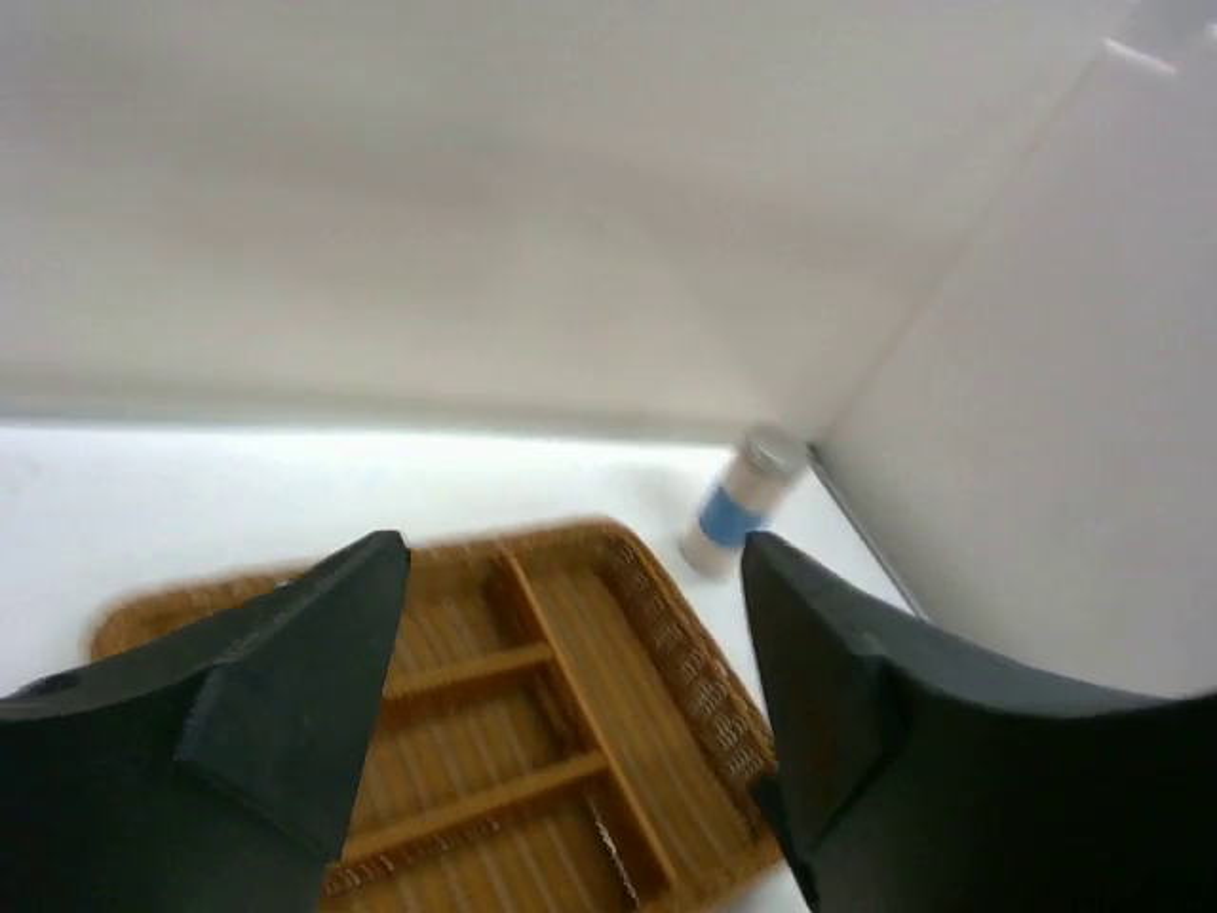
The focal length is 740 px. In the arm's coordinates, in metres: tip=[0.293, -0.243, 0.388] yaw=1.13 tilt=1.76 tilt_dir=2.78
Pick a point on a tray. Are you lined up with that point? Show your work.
Tray: at (567, 750)
Spot straight below the gripper: below the image
Gap right in the image ≈ 0.119 m
Gap up in the image ≈ 0.171 m
Image right, in the arm's axes = (cos(yaw), sin(yaw)) = (cos(1.13), sin(1.13)) = (0.427, 0.904)
Image up, in the arm's axes = (-sin(yaw), cos(yaw)) = (-0.904, 0.427)
Move = gap right × image right + gap up × image up = 0.119 × (0.427, 0.904) + 0.171 × (-0.904, 0.427) = (-0.104, 0.181) m
Target = tip + move = (0.293, -0.243) + (-0.104, 0.181) = (0.189, -0.062) m
Length of the move = √((-0.104)² + 0.181²) = 0.209 m
Lined up (within 0.02 m)? 0.209 ≥ 0.02, so no
